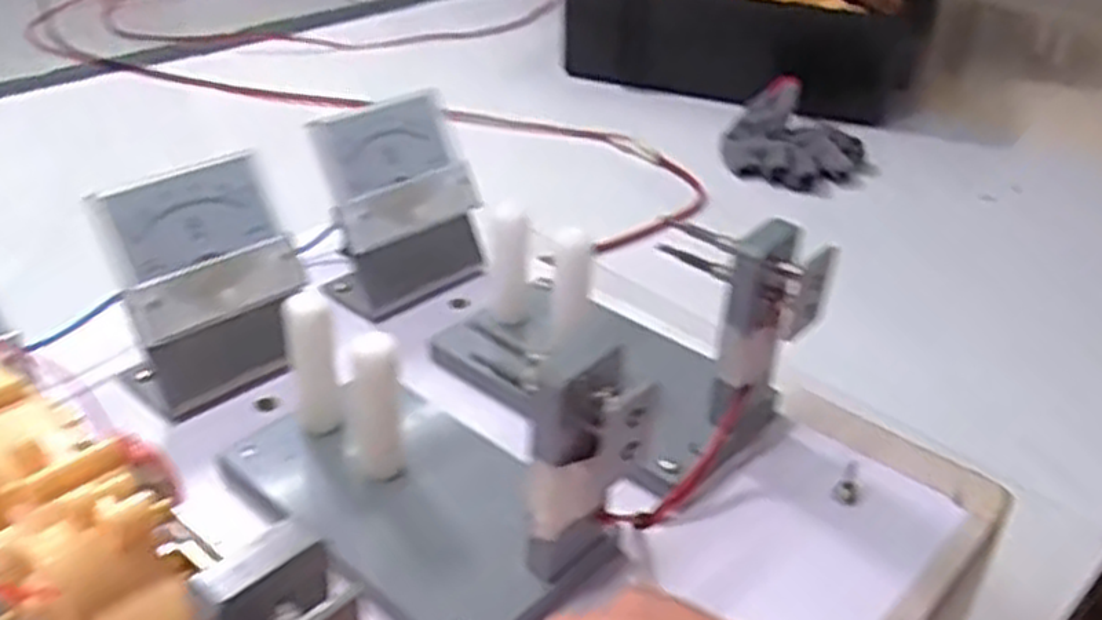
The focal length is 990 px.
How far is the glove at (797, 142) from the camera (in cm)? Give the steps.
Opposite edges: (758, 92), (854, 187)
Real size ≈ 10.0 cm
Apparent size = √((854 − 758)² + (187 − 92)²) = 135 px
Depth = focal length × real size ÷ apparent size = 990 × 10.0 ÷ 135 = 73.3 cm
